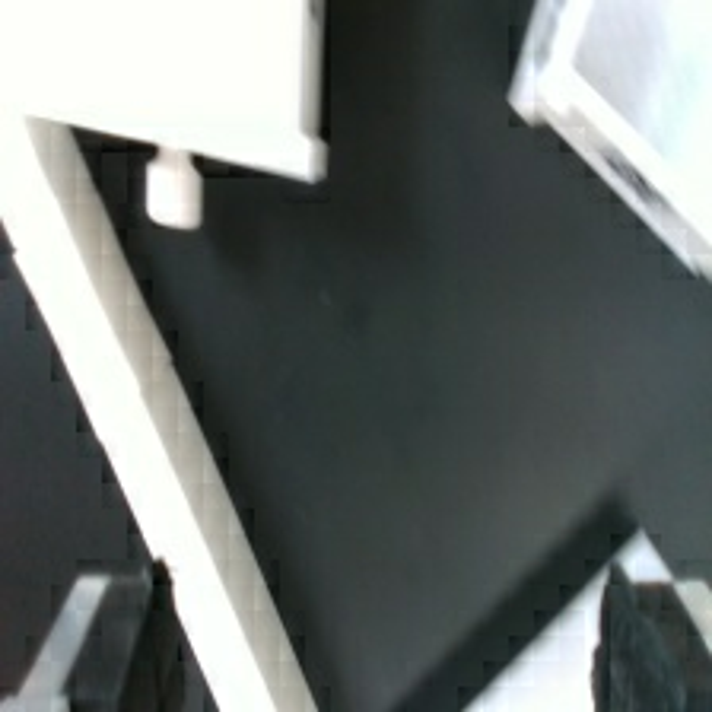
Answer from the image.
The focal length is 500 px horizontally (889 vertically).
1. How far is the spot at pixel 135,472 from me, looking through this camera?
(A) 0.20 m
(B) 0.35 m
A
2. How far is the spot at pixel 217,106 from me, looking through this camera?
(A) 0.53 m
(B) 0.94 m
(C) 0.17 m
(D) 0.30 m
C
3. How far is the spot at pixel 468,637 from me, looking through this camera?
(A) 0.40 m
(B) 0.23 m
B
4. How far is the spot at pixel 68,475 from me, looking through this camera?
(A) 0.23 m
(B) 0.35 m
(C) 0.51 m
A
